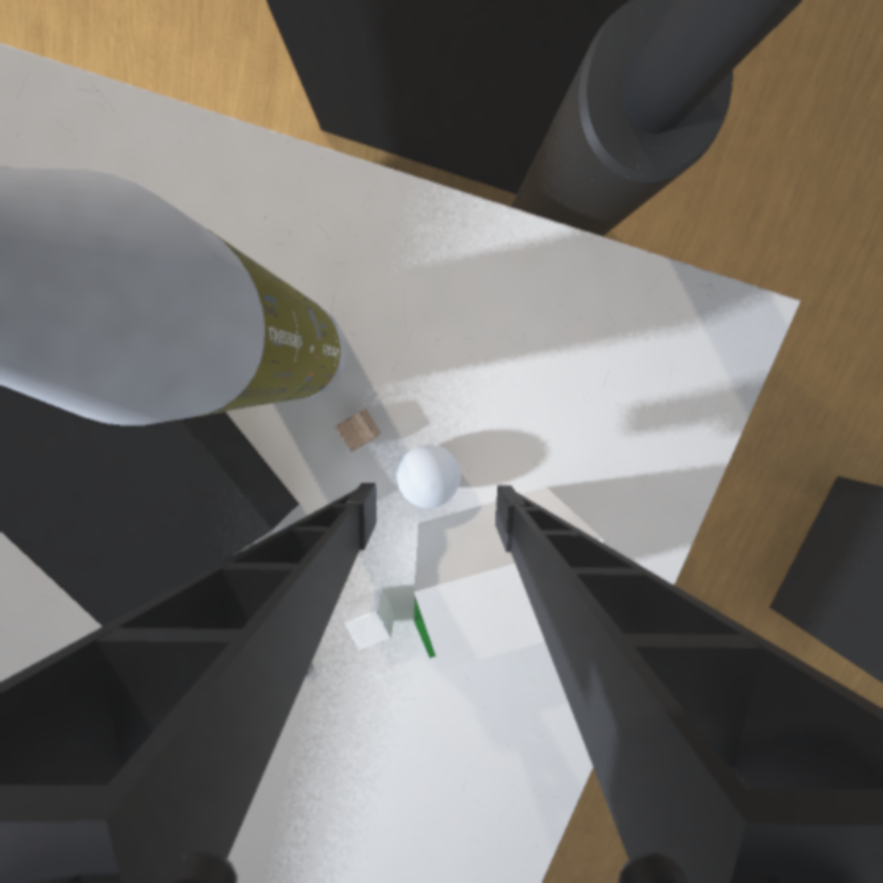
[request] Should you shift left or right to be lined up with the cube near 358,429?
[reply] I'm going with left.
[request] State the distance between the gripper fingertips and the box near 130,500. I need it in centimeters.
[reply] About 19cm.
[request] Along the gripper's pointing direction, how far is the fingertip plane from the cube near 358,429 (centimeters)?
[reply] Close to 7cm.
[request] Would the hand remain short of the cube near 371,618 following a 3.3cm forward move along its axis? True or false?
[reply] True.
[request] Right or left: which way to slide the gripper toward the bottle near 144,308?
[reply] Should be left.
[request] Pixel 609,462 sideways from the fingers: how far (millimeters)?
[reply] Roughly 133mm right.
